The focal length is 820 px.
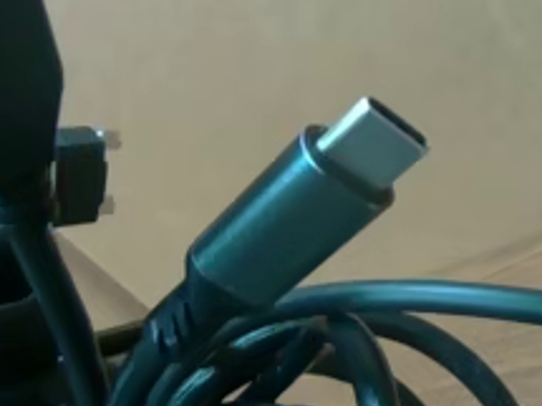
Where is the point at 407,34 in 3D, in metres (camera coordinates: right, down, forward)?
(0.116, -0.141, 0.692)

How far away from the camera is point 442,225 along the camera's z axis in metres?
0.82

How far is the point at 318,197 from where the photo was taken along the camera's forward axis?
0.12 meters

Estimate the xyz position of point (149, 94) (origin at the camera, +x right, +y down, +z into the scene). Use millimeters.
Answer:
(-114, -105, 868)

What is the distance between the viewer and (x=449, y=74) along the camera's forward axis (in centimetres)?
70.0

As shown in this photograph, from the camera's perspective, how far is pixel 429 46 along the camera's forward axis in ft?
2.27

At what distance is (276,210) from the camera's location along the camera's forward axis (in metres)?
0.12

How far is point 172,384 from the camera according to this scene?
12.9cm

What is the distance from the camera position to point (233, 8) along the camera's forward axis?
2.472 feet

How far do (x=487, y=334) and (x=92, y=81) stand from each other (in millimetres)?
472

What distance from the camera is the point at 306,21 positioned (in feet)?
2.39

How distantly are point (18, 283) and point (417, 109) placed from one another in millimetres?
586

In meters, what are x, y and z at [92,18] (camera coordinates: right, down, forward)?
(-0.160, -0.169, 0.829)

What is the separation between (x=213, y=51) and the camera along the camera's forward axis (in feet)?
2.60
